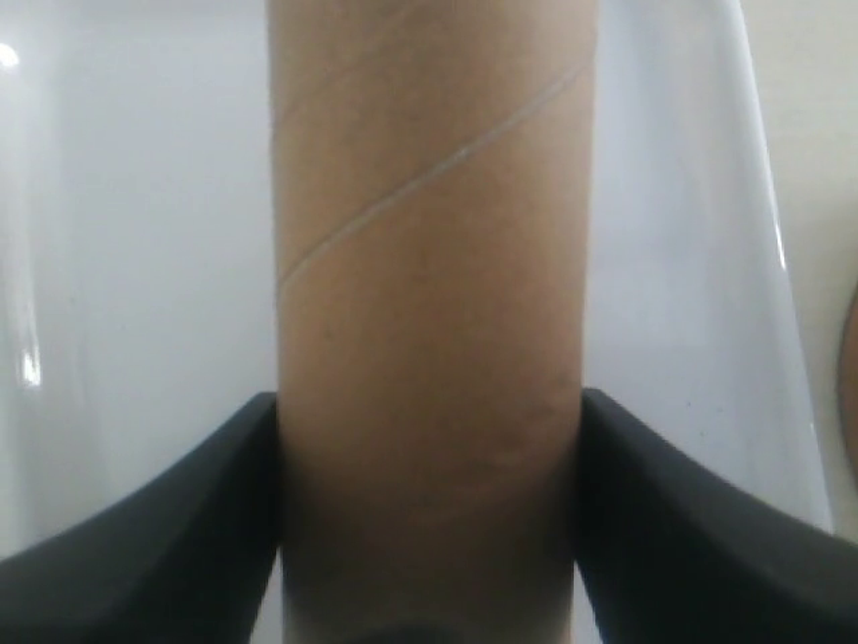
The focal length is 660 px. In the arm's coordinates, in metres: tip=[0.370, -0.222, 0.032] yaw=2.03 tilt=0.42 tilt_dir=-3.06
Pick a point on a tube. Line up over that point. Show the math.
Tube: pixel (429, 269)
Spot straight below the gripper: (435, 468)
Error right in the picture ≈ -0.008 m
Error up in the picture ≈ 0.034 m
Picture right, in the arm's axes = (cos(yaw), sin(yaw)) = (cos(2.03), sin(2.03)) = (-0.443, 0.896)
Picture up, in the arm's axes = (-sin(yaw), cos(yaw)) = (-0.896, -0.443)
Move = error right * picture right + error up * picture up = -0.008 * (-0.443, 0.896) + 0.034 * (-0.896, -0.443) = (-0.027, -0.022) m
New position = tip + move = (0.370, -0.222) + (-0.027, -0.022) = (0.343, -0.244) m
Length of the move = sqrt((-0.027)^2 + (-0.022)^2) = 0.035 m
Lined up before moving (within 0.02 m)? 0.035 >= 0.02, so no
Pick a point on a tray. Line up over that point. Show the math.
Tray: pixel (136, 269)
Spot straight below the gripper: (435, 468)
Error right in the picture ≈ -0.064 m
Error up in the picture ≈ 0.037 m
Picture right, in the arm's axes = (cos(yaw), sin(yaw)) = (cos(2.03), sin(2.03)) = (-0.443, 0.896)
Picture up, in the arm's axes = (-sin(yaw), cos(yaw)) = (-0.896, -0.443)
Move = error right * picture right + error up * picture up = -0.064 * (-0.443, 0.896) + 0.037 * (-0.896, -0.443) = (-0.005, -0.074) m
New position = tip + move = (0.370, -0.222) + (-0.005, -0.074) = (0.365, -0.296) m
Length of the move = sqrt((-0.005)^2 + (-0.074)^2) = 0.074 m
Lined up before moving (within 0.02 m)? 0.074 >= 0.02, so no
